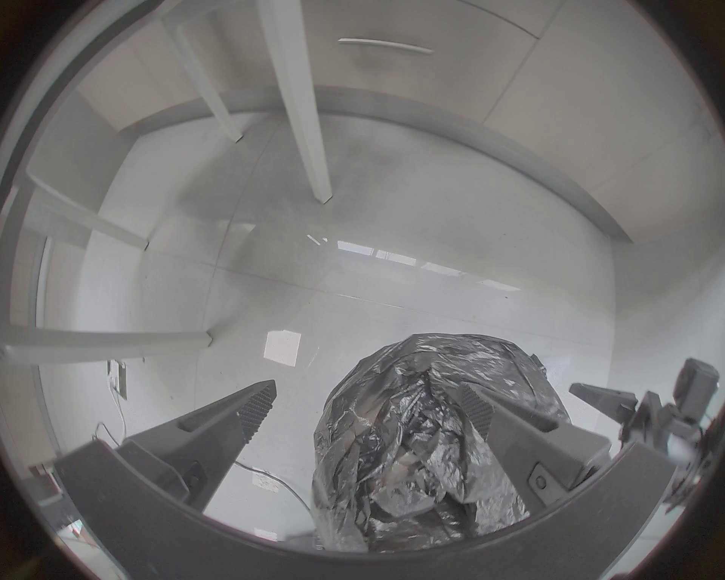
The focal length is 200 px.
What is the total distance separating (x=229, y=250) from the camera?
34.6 centimetres

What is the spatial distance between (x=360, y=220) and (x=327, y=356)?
0.263 meters

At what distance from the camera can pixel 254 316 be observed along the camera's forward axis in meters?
0.333

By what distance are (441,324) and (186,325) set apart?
1.710ft

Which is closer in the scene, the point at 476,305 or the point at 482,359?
the point at 482,359

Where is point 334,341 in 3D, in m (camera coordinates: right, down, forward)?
(-0.049, 0.091, 0.337)

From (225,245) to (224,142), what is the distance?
0.322 meters

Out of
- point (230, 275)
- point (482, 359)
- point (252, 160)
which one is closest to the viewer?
point (482, 359)

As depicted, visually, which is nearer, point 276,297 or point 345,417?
point 345,417

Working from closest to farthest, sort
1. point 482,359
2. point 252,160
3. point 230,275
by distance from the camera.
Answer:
point 482,359 < point 230,275 < point 252,160

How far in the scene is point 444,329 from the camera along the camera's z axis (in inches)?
13.84

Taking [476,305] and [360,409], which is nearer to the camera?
[360,409]

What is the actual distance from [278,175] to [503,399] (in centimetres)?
49.2

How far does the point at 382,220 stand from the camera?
1.214 ft

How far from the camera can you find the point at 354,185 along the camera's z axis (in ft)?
1.235

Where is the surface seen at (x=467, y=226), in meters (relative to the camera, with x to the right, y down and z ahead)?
(0.228, -0.138, 0.381)

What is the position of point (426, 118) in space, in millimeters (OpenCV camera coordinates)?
(155, -418, 365)

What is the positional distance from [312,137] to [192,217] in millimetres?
362

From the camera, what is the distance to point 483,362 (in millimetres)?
98

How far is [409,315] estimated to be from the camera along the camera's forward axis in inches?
13.80

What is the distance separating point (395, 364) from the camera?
4.04 inches

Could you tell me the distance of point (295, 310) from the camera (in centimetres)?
34.0

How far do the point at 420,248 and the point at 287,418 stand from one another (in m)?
0.416
